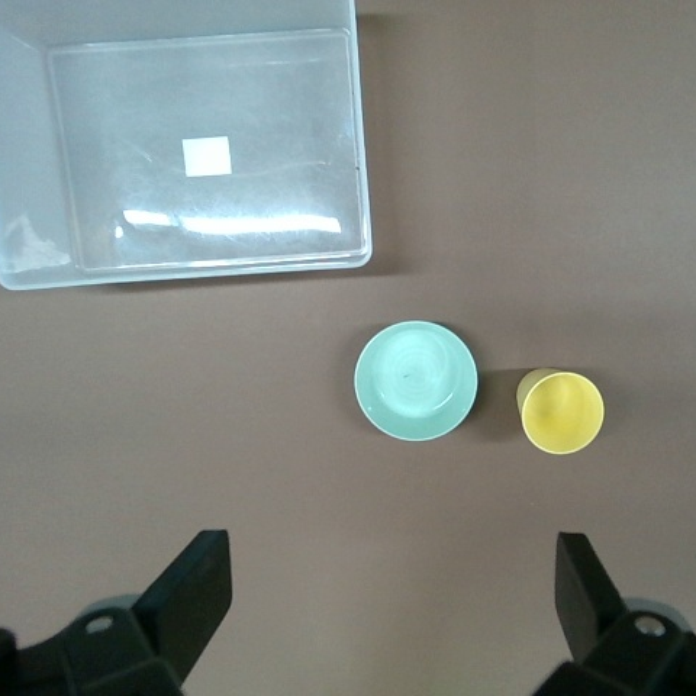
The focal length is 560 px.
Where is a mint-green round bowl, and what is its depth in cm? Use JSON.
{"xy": [415, 370], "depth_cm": 58.7}
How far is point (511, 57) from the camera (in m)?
0.543
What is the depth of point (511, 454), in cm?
60.4
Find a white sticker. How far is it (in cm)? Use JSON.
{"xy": [206, 152], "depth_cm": 54.9}
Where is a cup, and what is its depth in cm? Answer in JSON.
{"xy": [560, 402], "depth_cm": 58.3}
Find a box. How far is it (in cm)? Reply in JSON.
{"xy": [157, 138], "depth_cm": 54.6}
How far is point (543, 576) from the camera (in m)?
0.626
